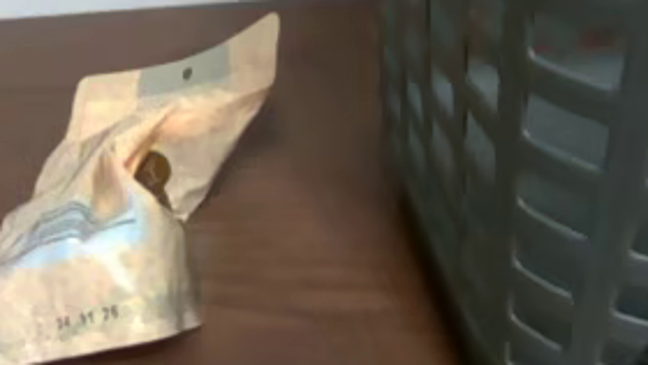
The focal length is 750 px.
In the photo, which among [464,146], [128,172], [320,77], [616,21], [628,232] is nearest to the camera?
[616,21]

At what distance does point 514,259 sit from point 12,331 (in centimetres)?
19.2

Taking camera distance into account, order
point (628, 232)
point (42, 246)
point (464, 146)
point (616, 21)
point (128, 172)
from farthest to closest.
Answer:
point (128, 172) > point (42, 246) > point (464, 146) > point (628, 232) > point (616, 21)

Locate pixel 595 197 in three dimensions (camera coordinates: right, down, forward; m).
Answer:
(0.065, 0.003, 0.203)

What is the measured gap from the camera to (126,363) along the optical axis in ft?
1.026

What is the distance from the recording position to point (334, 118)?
1.552 ft

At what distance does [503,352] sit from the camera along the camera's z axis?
27.9 centimetres

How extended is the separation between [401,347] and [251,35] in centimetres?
18.8

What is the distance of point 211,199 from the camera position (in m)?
0.405

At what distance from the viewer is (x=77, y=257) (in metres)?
0.291

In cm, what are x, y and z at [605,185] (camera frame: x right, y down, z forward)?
(6.6, 0.0, 19.9)

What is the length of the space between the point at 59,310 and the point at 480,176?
6.62 inches

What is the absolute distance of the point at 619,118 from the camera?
183 mm

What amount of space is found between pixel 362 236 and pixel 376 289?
0.121 ft

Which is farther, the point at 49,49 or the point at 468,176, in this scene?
the point at 49,49

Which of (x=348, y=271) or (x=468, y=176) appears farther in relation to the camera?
(x=348, y=271)

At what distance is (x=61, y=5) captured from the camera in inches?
23.58

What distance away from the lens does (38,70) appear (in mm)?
524

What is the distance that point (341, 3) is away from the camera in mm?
614

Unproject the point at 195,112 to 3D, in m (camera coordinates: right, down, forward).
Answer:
(-0.067, -0.037, 0.385)

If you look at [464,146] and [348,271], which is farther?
[348,271]

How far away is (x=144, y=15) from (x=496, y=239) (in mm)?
438

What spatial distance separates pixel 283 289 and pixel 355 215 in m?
0.065
